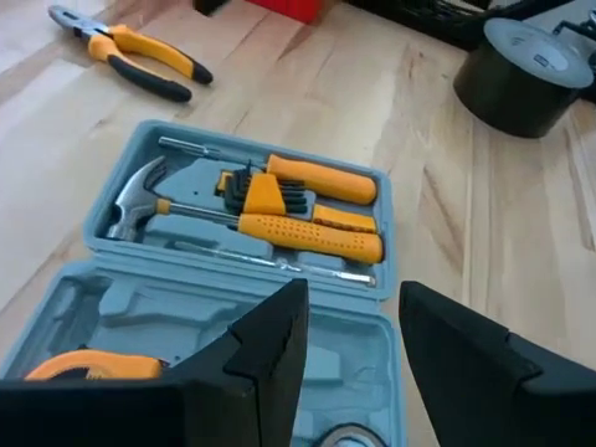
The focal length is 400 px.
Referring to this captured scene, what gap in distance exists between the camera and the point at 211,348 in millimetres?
68

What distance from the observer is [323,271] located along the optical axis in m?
0.272

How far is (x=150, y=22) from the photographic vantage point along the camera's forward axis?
0.443m

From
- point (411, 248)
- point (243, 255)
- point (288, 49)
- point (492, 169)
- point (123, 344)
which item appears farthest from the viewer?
point (288, 49)

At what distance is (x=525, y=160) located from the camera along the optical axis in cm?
43.7

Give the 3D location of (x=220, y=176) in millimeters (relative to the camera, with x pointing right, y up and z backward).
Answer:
(-57, 35, -306)

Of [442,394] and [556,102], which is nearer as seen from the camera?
[442,394]

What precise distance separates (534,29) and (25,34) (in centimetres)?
56.4

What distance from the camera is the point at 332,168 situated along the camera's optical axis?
1.064 feet

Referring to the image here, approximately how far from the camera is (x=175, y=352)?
0.228 m

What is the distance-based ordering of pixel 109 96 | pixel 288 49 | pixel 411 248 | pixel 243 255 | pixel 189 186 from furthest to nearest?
pixel 288 49 > pixel 109 96 > pixel 411 248 > pixel 189 186 > pixel 243 255

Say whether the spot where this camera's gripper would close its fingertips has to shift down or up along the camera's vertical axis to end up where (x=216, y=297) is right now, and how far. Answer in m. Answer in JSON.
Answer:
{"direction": "down", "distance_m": 0.025}

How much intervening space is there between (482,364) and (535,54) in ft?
1.653

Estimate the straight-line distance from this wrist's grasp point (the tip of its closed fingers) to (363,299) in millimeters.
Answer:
159

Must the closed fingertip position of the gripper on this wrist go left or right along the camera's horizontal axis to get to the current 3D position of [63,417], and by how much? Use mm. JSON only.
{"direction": "left", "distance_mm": 38}

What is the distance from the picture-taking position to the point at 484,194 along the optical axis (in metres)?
0.387

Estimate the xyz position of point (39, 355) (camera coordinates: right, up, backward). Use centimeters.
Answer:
(-13.0, -6.7, -20.9)

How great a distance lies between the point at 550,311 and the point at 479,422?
1.016ft

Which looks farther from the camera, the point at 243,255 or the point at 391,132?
the point at 391,132

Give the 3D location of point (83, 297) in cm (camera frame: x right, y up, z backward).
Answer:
(-12.1, -4.2, -23.5)

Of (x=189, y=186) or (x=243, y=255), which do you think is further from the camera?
(x=189, y=186)

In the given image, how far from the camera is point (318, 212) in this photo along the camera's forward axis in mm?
300

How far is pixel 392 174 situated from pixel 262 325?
32.2 centimetres

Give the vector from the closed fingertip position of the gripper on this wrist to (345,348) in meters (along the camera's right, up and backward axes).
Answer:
(0.013, -0.059, -0.145)

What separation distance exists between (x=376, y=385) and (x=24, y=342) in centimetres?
19.0

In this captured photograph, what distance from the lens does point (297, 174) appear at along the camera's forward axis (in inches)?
12.42

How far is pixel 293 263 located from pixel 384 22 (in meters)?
0.449
